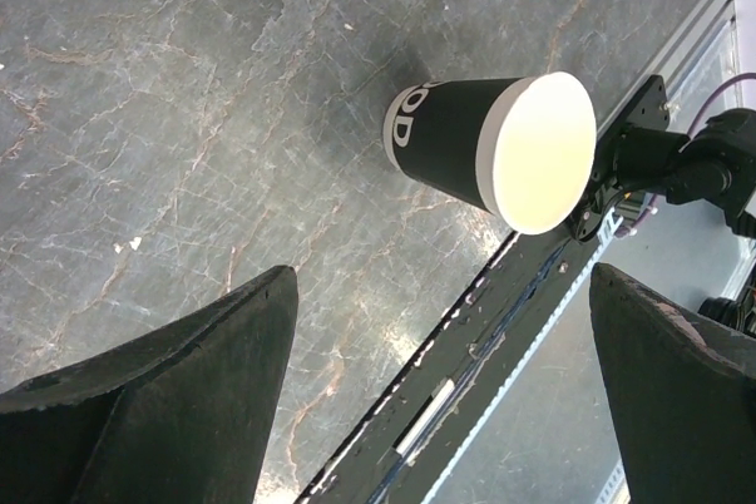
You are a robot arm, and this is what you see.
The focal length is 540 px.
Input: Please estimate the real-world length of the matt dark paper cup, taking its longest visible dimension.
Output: approx. 4.8 in
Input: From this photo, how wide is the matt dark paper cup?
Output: approx. 2.9 in
